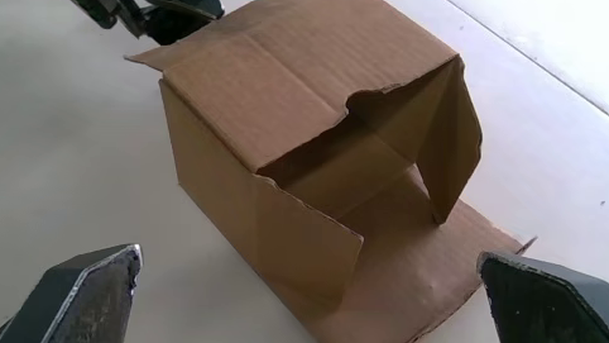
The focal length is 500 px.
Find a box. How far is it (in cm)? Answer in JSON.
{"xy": [325, 232], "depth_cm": 16.8}
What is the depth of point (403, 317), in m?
0.20
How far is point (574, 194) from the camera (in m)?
0.23
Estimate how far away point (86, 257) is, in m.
0.08
